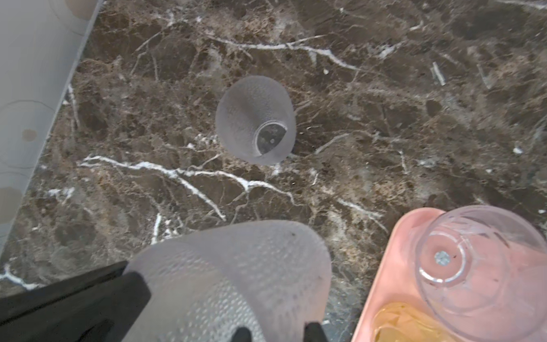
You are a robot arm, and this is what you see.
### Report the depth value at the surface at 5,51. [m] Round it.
0.39 m

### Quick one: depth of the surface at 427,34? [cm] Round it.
30 cm

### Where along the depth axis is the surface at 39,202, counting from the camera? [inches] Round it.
16 in

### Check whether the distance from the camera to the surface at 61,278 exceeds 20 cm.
yes

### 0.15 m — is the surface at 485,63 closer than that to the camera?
no

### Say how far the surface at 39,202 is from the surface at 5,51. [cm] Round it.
20 cm

